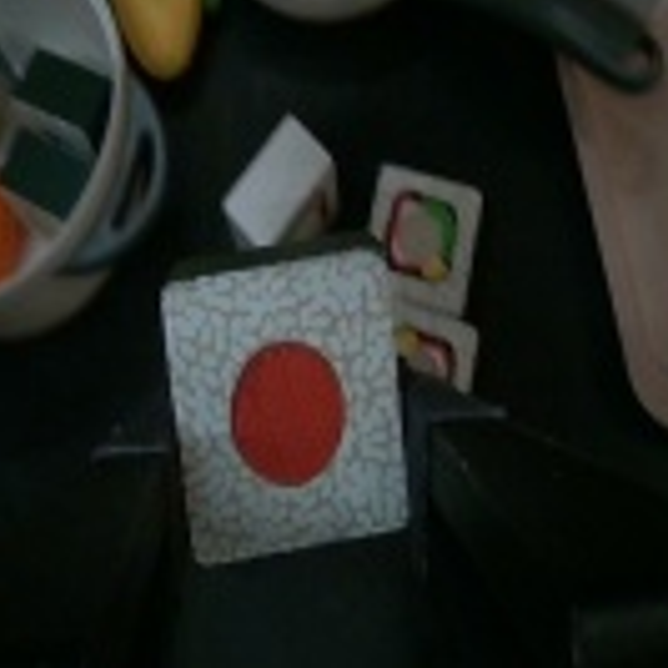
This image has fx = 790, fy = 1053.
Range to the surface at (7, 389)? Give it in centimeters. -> About 38.2 centimeters from the camera.
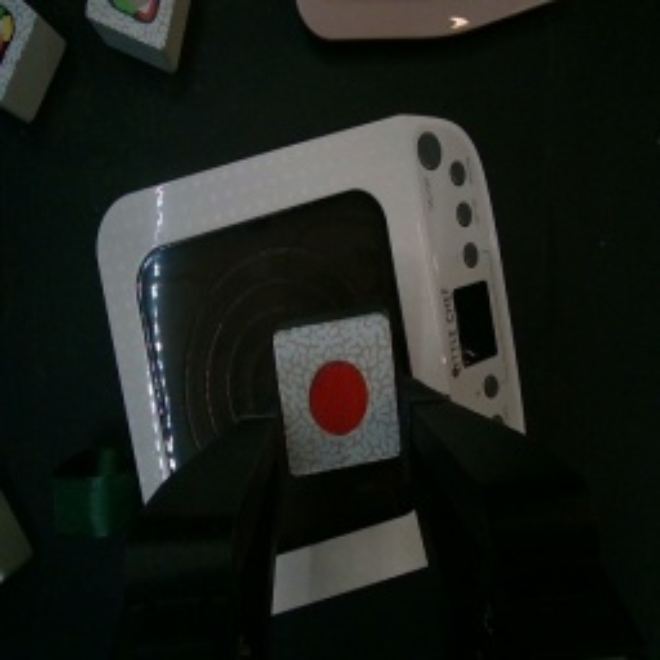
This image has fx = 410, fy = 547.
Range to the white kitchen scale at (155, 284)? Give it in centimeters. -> About 15.8 centimeters from the camera.
